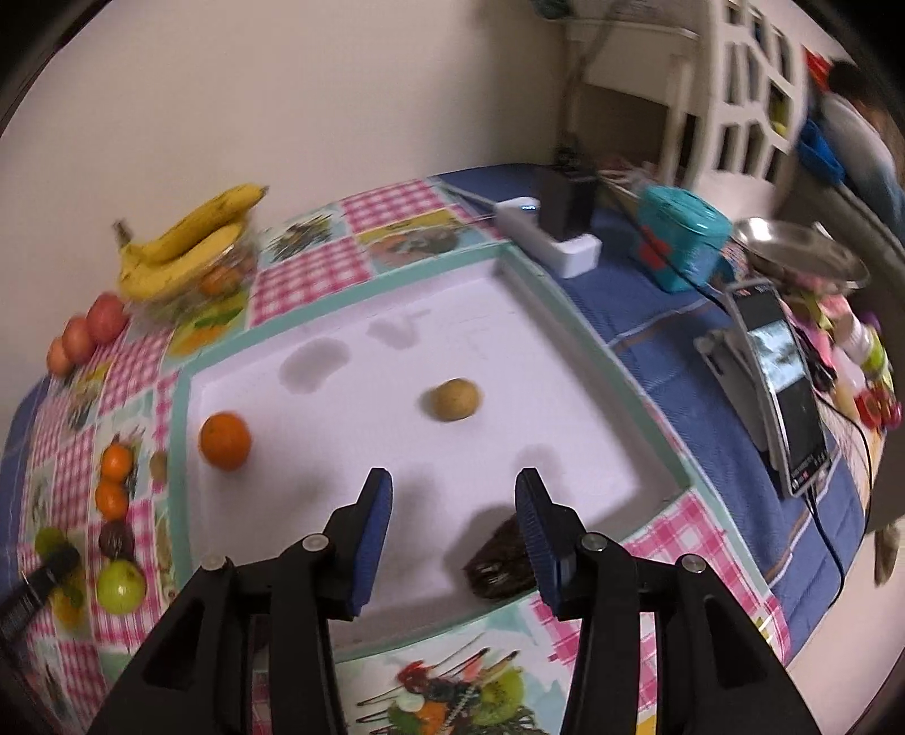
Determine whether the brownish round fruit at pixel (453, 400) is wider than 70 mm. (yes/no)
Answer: no
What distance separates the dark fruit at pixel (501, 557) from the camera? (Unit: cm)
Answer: I'd estimate 14.7 cm.
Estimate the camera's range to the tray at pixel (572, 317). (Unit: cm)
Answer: The camera is 22.4 cm from the tray at pixel (572, 317).
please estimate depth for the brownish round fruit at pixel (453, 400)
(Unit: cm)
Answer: About 19.9 cm from the camera.
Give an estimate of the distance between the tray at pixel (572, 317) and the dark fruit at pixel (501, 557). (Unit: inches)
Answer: 6.3 in
